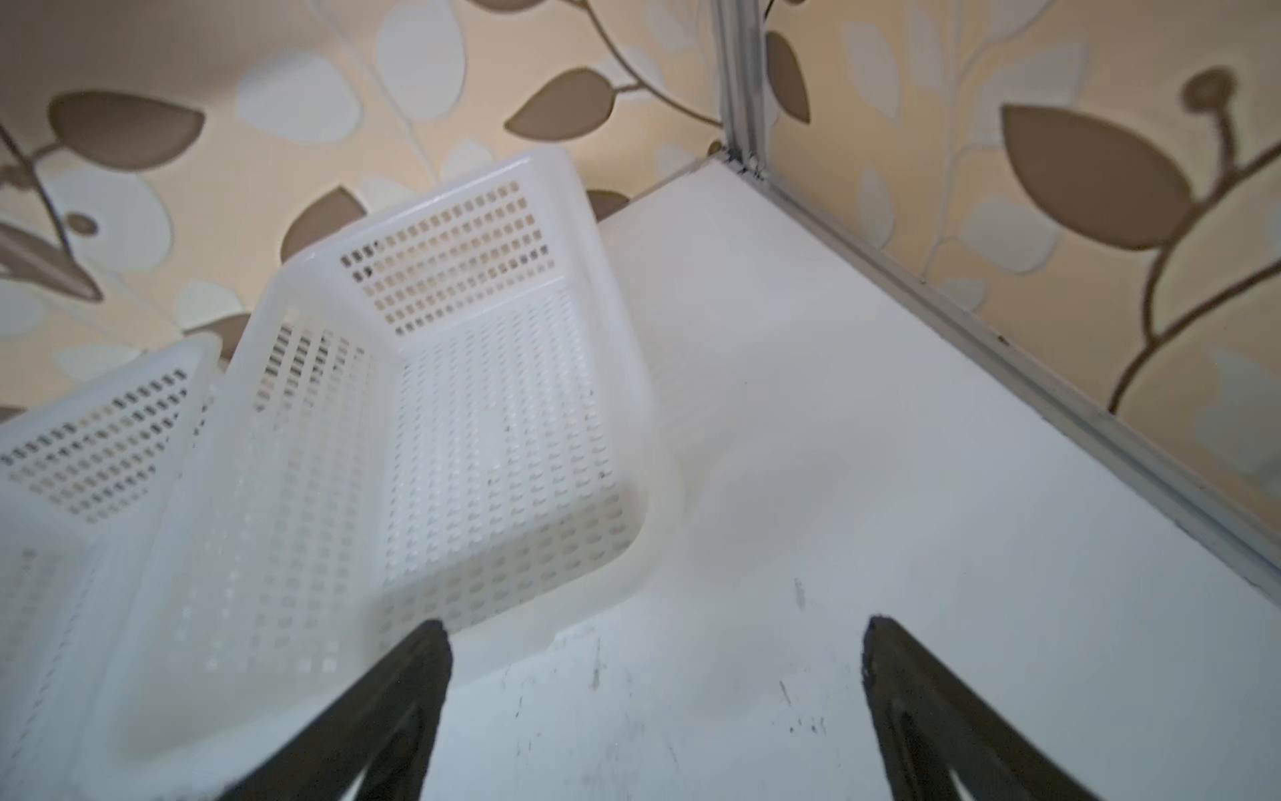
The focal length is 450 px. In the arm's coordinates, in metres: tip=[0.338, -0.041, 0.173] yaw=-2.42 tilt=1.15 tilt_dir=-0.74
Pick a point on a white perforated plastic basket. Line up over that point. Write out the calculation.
White perforated plastic basket: pixel (429, 465)
Going straight down, the gripper lands at: (736, 712)
Gap right in the picture ≈ -0.214 m
Gap up in the picture ≈ 0.154 m
Picture right, in the arm's axes = (cos(yaw), sin(yaw)) = (cos(-2.42), sin(-2.42)) = (-0.751, -0.661)
Picture up, in the arm's axes = (-sin(yaw), cos(yaw)) = (0.661, -0.751)
Move = gap right × picture right + gap up × picture up = -0.214 × (-0.751, -0.661) + 0.154 × (0.661, -0.751) = (0.263, 0.026) m
New position = tip + move = (0.338, -0.041) + (0.263, 0.026) = (0.601, -0.015) m
Distance to move = √(0.263² + 0.026²) = 0.264 m
Lined up before the move (within 0.02 m)? 0.264 ≥ 0.02, so no
